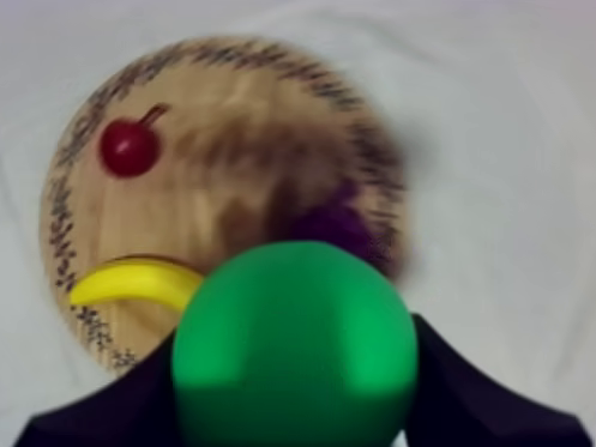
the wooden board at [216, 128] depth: 37 centimetres.
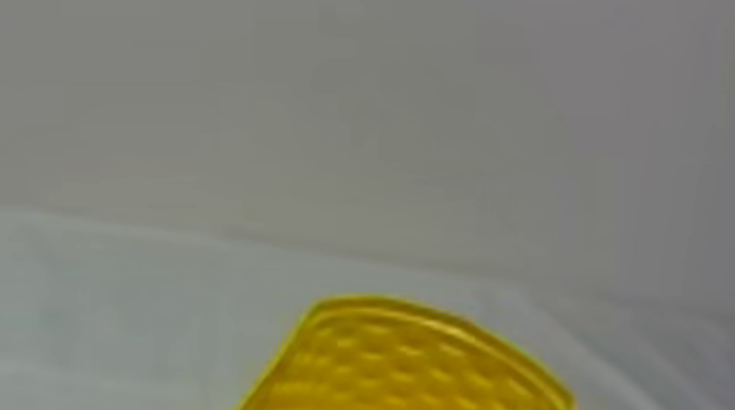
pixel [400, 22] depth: 63 centimetres.
